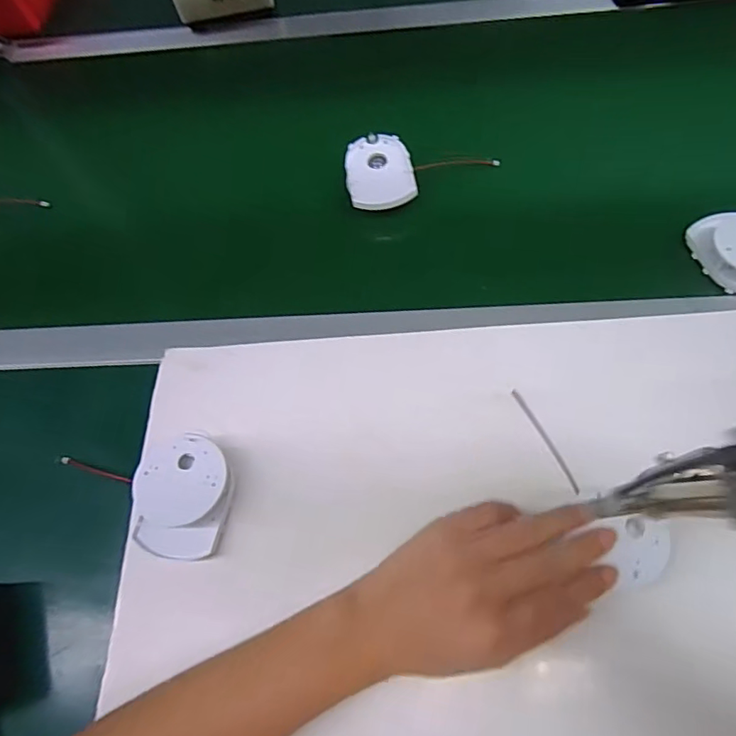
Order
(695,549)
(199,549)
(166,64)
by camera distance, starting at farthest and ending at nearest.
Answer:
(166,64) → (199,549) → (695,549)

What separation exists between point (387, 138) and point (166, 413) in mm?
324

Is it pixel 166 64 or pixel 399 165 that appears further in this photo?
pixel 166 64

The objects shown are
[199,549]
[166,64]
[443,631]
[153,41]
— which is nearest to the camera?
[443,631]

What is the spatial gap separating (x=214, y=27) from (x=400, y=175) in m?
0.41

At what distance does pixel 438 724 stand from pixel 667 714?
14.2 cm

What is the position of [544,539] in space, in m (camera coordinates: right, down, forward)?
(0.106, 0.101, 0.306)

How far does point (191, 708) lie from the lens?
31.0 centimetres

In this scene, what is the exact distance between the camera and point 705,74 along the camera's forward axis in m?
0.61

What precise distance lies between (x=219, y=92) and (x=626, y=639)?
977mm

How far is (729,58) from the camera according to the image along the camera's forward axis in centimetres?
59.3

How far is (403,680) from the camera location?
1.067 ft

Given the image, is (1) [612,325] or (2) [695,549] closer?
(2) [695,549]

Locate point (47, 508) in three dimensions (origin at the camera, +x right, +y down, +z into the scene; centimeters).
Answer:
(-24.7, 10.9, 43.8)

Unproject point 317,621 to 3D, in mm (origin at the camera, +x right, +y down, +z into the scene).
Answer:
(-29, 152, 324)

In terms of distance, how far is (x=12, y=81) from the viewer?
79.6cm

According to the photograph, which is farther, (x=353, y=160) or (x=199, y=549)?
(x=353, y=160)

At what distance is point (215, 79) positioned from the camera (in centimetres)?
91.4

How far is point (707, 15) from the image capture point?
585mm

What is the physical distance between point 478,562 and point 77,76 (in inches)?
36.12

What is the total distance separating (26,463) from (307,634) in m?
0.28

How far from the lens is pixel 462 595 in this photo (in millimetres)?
282

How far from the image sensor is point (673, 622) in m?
0.32
